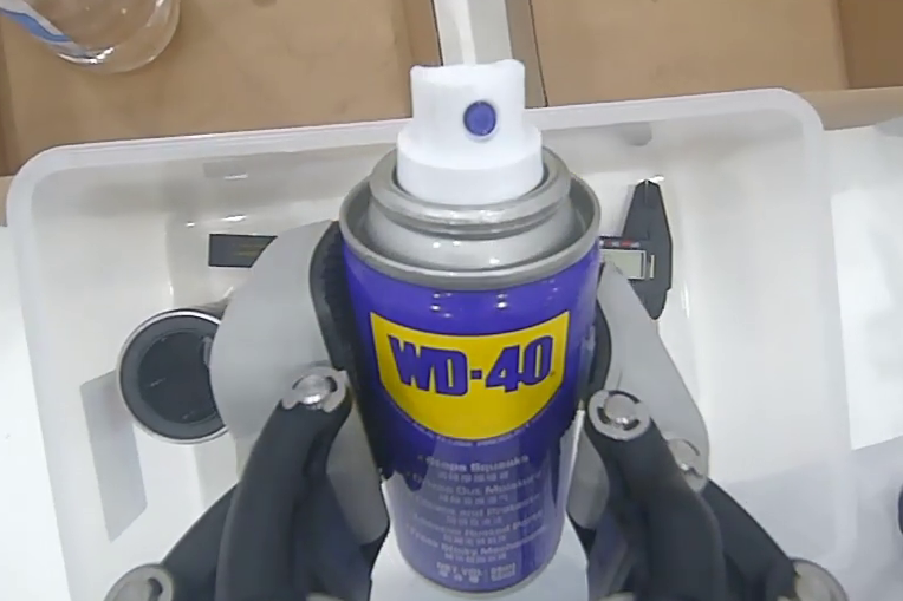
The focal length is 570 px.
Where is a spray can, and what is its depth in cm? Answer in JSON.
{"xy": [467, 233], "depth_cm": 8.7}
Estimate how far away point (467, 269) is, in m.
0.086
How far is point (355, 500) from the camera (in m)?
0.097
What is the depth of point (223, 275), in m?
0.278
